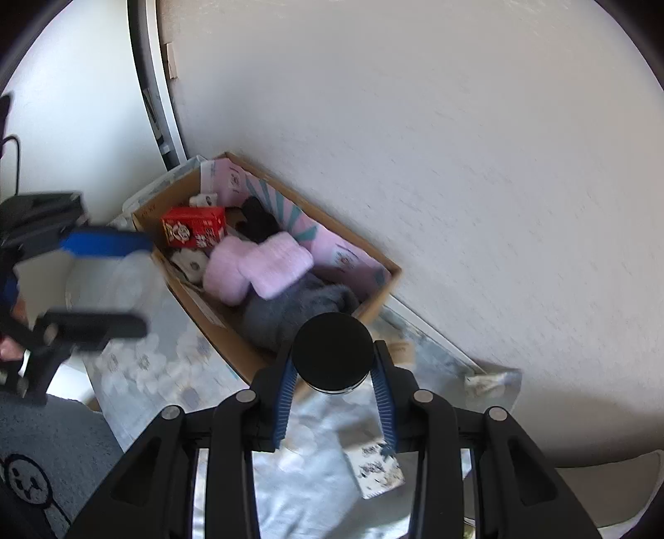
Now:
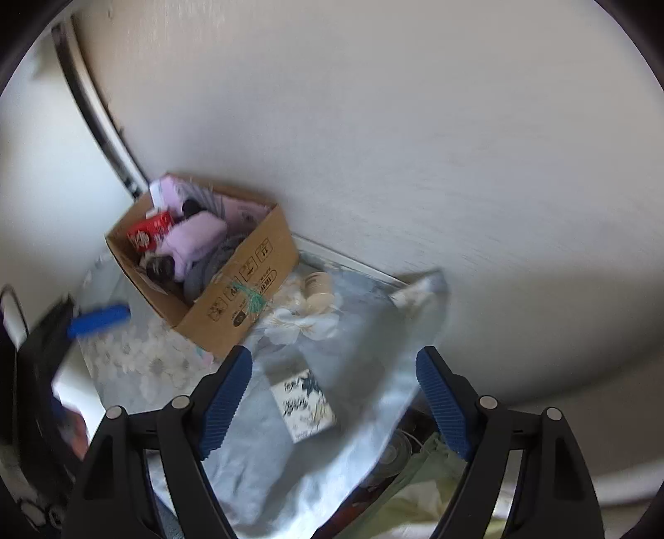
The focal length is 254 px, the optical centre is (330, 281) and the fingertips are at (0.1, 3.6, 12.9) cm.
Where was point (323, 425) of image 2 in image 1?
[394, 485]
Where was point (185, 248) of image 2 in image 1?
[271, 284]
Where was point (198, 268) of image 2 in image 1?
[275, 308]
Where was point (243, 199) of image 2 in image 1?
[350, 241]
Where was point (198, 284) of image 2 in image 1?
[274, 328]
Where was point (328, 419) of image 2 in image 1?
[399, 481]
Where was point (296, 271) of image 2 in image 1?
[374, 325]
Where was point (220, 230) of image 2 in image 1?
[307, 266]
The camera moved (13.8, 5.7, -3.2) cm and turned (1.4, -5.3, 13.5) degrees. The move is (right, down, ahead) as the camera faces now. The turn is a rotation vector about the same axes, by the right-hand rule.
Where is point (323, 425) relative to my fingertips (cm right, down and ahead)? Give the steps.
Same point in image 1: (394, 485)
Lens distortion: too large to triangulate
Estimated depth ~ 21.2 cm
Right of the camera ~ -0.7 cm
Down from the camera ~ 13.6 cm
Offset = (right, down, depth) - fingertips = (-0.7, 13.6, 21.2) - (0.1, 3.6, 12.9) = (-0.8, 10.0, 8.3) cm
Between the fingers? no
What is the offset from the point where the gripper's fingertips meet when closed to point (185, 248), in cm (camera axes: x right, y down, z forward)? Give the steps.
Same point in image 1: (271, 284)
Lens distortion: too large to triangulate
Estimated depth ~ 26.7 cm
Right of the camera ~ -17.4 cm
Down from the camera ~ -3.9 cm
Offset = (right, down, depth) - fingertips = (-17.4, -3.9, 26.7) - (0.1, 3.6, 12.9) = (-17.5, -7.5, 13.8) cm
Between the fingers? no
